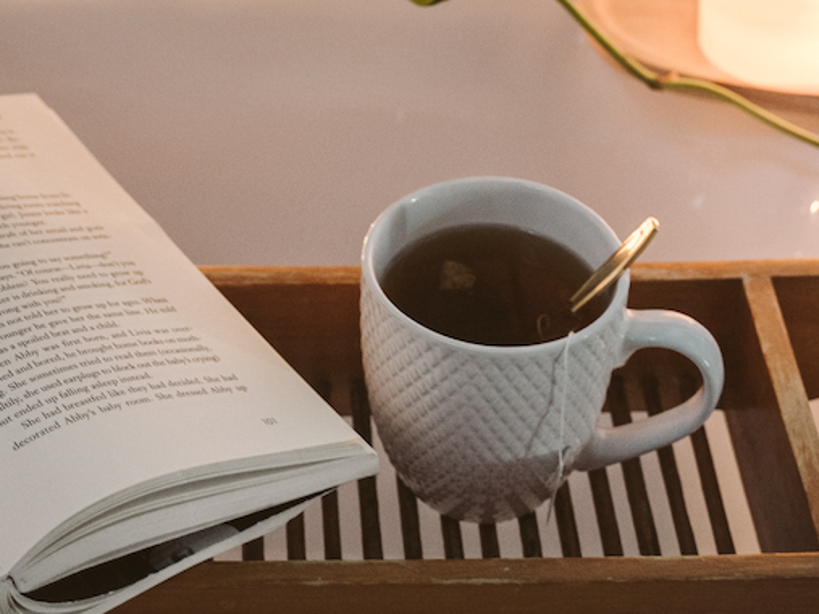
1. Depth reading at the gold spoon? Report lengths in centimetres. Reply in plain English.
Maybe 48.7 centimetres.
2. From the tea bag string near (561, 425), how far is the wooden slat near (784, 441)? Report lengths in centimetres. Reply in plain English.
Roughly 9.5 centimetres.
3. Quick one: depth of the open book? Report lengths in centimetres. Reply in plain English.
Maybe 49.6 centimetres.
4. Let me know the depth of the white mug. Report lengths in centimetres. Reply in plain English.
48.0 centimetres or so.
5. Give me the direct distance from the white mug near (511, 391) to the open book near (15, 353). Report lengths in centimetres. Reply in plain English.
That's roughly 16.3 centimetres.
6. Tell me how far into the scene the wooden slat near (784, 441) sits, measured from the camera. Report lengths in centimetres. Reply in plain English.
53.6 centimetres, roughly.
